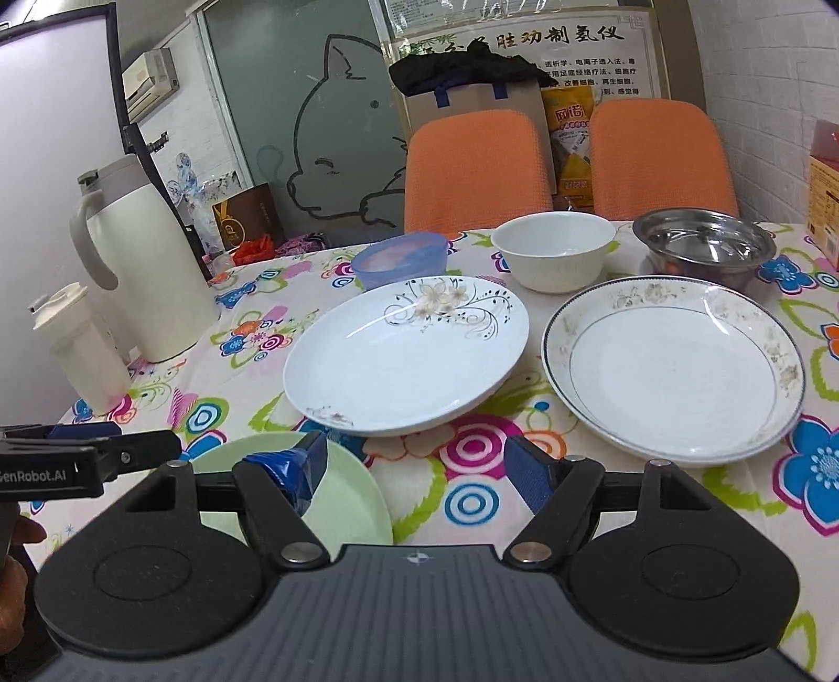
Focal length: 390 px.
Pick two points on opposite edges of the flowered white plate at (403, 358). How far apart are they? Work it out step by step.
Actual size ≈ 17.4 cm
Opposite edges: (284, 389), (528, 325)
Size in pixels = √((528 - 284)² + (389 - 325)²) = 252 px
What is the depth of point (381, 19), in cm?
105.4
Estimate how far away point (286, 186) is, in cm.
163.1
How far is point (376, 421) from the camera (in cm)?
25.3
